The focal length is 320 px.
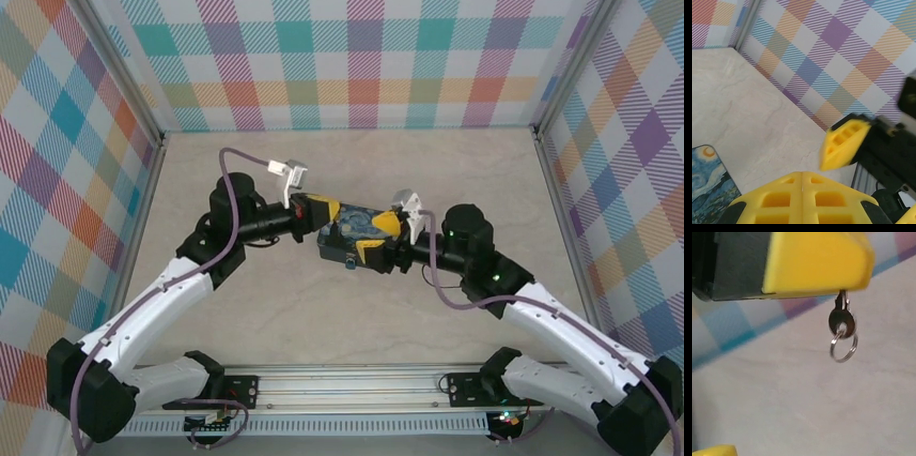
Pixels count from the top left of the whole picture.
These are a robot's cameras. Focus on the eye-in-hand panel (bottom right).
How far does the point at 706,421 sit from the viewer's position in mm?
562

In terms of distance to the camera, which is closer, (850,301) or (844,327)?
(844,327)

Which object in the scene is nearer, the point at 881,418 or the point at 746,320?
the point at 881,418

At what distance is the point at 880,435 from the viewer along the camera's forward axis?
0.42 metres

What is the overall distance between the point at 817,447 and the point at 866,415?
8.4cm

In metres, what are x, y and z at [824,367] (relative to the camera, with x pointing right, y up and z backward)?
(0.037, -0.042, -0.565)

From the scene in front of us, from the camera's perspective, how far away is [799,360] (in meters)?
0.60

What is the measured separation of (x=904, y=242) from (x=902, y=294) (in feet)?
0.81

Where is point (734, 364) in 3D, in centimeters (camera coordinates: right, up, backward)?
(-13.9, -4.3, -66.7)

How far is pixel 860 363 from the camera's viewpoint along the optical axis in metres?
0.54

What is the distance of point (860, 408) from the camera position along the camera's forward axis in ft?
1.53

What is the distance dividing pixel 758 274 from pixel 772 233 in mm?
17

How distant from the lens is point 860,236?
0.13 m

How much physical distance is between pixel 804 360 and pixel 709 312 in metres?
0.26

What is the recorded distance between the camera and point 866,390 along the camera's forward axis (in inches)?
19.22

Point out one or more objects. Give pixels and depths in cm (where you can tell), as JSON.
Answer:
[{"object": "small silver split ring", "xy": [844, 347]}, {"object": "tiny thin dark metal key", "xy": [841, 319], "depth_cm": 13.1}]

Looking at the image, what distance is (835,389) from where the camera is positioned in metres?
0.51
